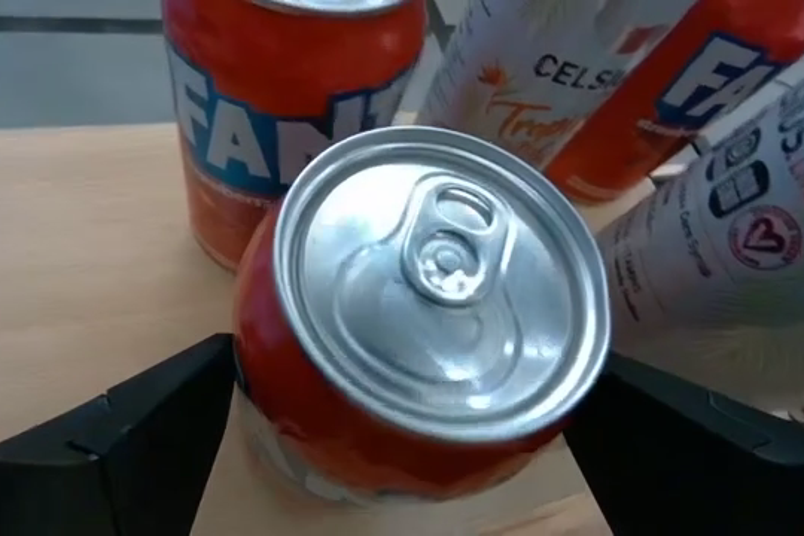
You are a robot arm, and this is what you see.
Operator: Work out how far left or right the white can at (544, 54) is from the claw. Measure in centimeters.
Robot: right: 4.5
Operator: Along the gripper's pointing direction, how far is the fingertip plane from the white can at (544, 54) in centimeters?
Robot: 5.5
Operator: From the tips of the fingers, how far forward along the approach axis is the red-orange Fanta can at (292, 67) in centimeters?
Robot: 1.5
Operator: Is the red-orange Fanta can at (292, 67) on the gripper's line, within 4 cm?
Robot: no
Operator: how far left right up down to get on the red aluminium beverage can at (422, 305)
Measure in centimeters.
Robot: right: 0.0, then up: 2.7
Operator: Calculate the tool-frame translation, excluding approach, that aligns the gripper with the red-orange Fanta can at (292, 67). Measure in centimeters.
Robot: left: 2.3, then up: 6.1
